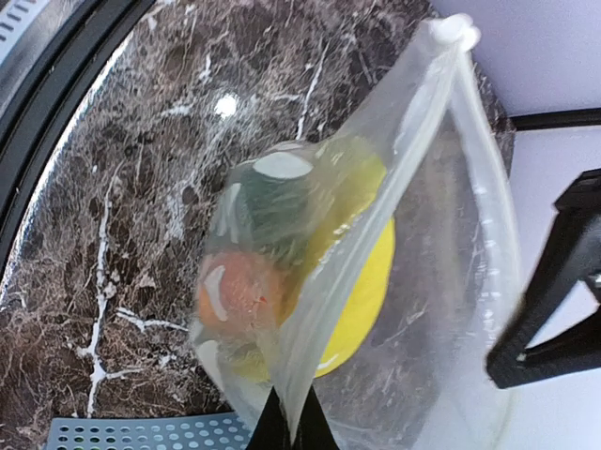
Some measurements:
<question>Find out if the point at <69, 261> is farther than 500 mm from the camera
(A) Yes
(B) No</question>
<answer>(B)</answer>
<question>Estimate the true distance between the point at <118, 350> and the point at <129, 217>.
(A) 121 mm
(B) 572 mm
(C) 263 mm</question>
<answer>(A)</answer>
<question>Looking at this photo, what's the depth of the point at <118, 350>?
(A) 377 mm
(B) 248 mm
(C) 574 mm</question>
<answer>(B)</answer>
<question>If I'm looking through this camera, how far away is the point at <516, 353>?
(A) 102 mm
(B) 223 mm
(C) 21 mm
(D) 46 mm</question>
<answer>(A)</answer>
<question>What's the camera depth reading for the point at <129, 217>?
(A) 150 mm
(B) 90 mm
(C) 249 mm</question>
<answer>(C)</answer>
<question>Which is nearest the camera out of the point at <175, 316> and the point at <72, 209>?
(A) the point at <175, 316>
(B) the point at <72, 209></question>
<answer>(B)</answer>
